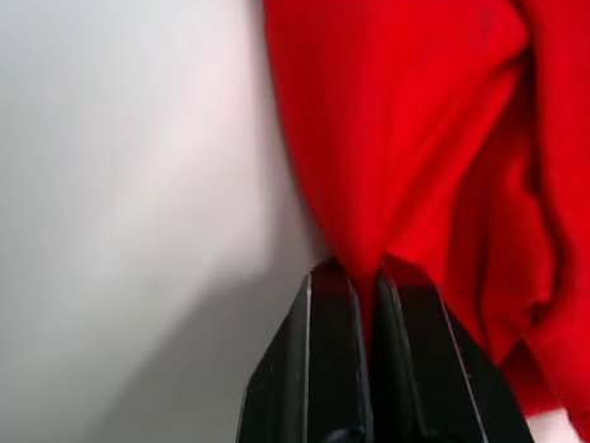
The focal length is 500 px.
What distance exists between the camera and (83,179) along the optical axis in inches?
3.26

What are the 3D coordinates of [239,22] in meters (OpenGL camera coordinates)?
(-0.010, 0.037, -0.095)

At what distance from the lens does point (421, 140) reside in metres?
0.099

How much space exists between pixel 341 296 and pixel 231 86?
4.4cm

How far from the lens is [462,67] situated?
0.102 m

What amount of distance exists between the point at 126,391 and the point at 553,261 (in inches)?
3.17

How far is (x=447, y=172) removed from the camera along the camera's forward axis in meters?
0.101

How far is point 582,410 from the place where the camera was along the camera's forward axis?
0.310ft

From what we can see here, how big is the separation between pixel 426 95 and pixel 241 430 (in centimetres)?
7.2

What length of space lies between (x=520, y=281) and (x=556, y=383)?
21 millimetres

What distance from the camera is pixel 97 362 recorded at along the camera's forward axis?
8.1 cm

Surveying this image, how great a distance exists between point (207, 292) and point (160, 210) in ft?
0.054

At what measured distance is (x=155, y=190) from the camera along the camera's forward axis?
0.286ft

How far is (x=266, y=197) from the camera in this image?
3.72 inches

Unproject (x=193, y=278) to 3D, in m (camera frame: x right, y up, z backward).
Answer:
(-0.018, -0.010, -0.088)

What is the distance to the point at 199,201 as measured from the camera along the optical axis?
90mm

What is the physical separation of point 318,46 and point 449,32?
0.095 ft

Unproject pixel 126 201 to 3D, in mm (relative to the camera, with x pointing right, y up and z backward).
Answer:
(-28, 3, -85)
